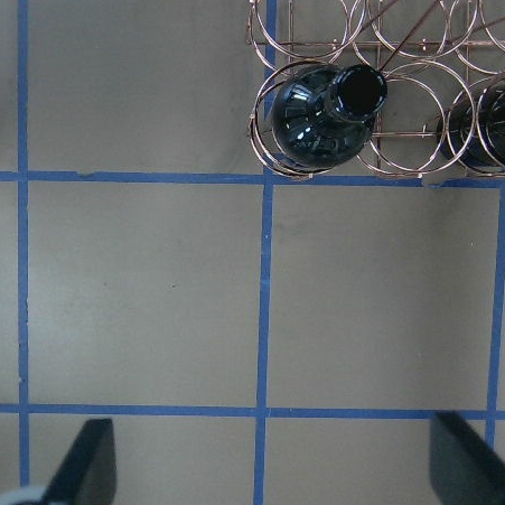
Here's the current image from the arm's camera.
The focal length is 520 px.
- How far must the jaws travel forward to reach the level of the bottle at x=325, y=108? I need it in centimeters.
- 14.1 cm.
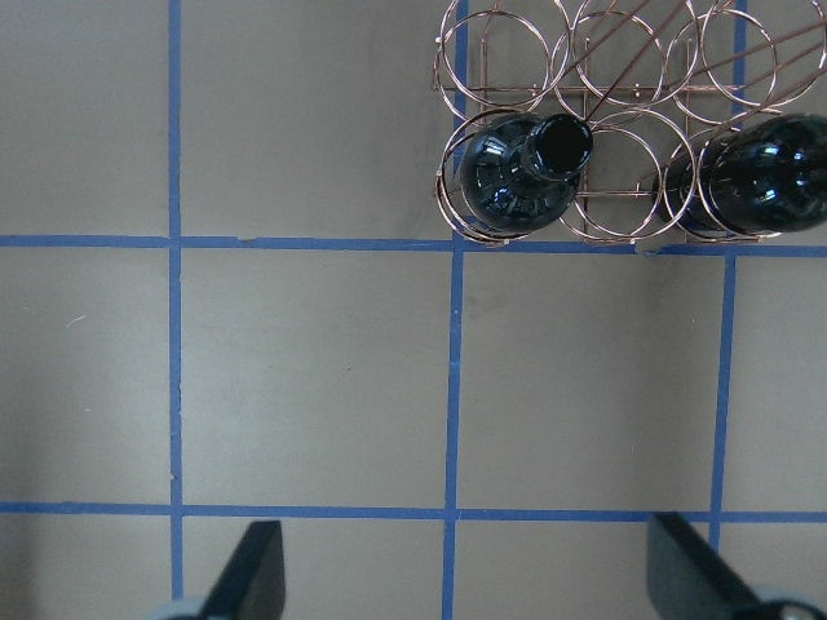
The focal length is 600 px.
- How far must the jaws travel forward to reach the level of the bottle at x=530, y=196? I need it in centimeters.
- 18.5 cm.
